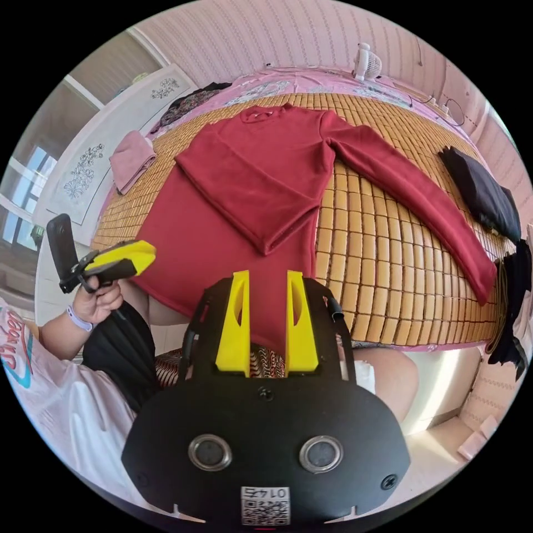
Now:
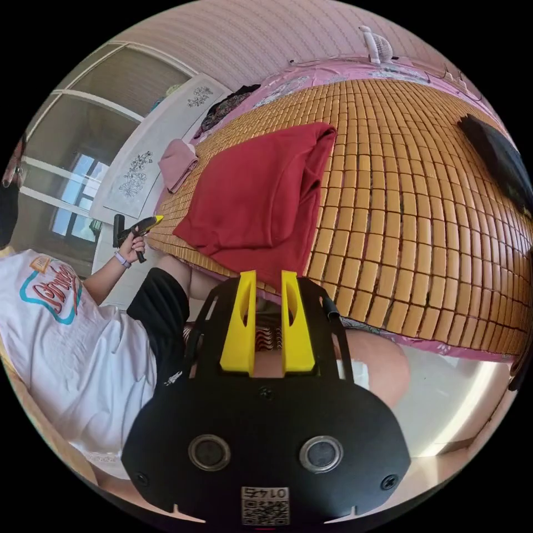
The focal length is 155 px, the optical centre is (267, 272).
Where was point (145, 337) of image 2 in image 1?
[122, 397]
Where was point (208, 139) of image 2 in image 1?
[168, 134]
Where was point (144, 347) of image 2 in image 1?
[126, 411]
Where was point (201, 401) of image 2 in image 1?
on the gripper
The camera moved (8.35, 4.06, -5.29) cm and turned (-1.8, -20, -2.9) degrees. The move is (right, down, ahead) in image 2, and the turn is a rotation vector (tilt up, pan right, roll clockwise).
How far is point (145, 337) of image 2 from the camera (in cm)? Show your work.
Same point in image 1: (122, 397)
Lens distortion: too large to triangulate
Depth by eye ~ 26.2 cm
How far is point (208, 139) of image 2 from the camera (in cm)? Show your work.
Same point in image 1: (168, 134)
Lens distortion: too large to triangulate
Depth by eye ~ 74.6 cm
